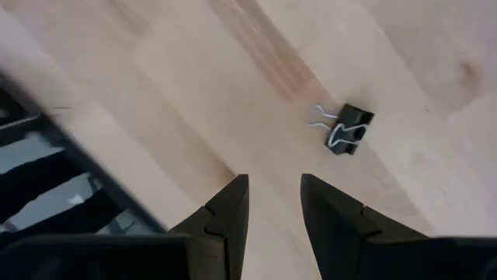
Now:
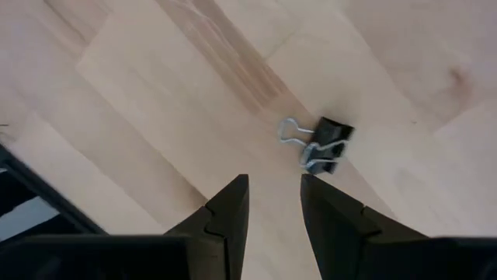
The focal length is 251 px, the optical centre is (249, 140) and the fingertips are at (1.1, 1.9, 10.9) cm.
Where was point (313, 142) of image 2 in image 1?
[339, 123]
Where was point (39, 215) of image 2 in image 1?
[86, 190]
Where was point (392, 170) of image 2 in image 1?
[407, 153]
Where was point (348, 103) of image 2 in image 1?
[369, 92]
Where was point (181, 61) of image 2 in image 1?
[223, 53]
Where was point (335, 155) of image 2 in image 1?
[356, 139]
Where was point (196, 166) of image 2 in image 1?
[230, 146]
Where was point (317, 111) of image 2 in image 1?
[341, 98]
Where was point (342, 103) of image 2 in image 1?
[364, 92]
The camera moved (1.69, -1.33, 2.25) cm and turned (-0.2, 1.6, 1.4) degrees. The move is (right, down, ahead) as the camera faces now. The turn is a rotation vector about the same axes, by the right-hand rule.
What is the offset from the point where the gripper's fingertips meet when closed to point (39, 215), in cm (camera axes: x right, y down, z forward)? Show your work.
Same point in image 1: (86, 190)
Lens distortion: small
With the camera's turn undone = (86, 190) rotated by (0.2, -1.6, -1.4) degrees = (77, 194)
Shift in x = 77 − 39 = 38 px
Pixels from centre = 77 − 249 = -172 px
Depth = (focal length × move right − pixels from centre × move ahead) ÷ shift = (251 × 1.69 − (-172) × 2.25) ÷ 38 = (424.19 − (-387)) ÷ 38 = 811.19 ÷ 38 = 21.3 cm
Right of the camera ≈ -18.2 cm
Down from the camera ≈ 6.4 cm
Offset = (right, down, depth) − fingertips = (-18.2, 6.4, 21.3) − (1.1, 1.9, 10.9) = (-19.3, 4.5, 10.4) cm
Between the fingers? no
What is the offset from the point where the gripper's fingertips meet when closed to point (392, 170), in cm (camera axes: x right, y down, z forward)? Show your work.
Same point in image 1: (407, 153)
Lens distortion: small
With the camera's turn undone = (407, 153) rotated by (0.2, -1.6, -1.4) degrees = (398, 148)
Shift in y = 148 − 170 = -22 px
Pixels from centre = 148 − 140 = 8 px
Depth = (focal length × move down − pixels from centre × move ahead) ÷ shift = (251 × (-1.33) − 8 × 2.25) ÷ (-22) = (-333.83 − 18) ÷ (-22) = -351.83 ÷ (-22) = 16.0 cm
Right of the camera = (x − centre x) × depth ÷ focal length = (392 − 249) × 16.0 ÷ 251 = 9.1 cm
Down from the camera = (y − centre y) × depth ÷ focal length = (170 − 140) × 16.0 ÷ 251 = 1.9 cm
Offset = (right, down, depth) − fingertips = (9.1, 1.9, 16.0) − (1.1, 1.9, 10.9) = (8.0, 0.0, 5.1) cm
Between the fingers? no
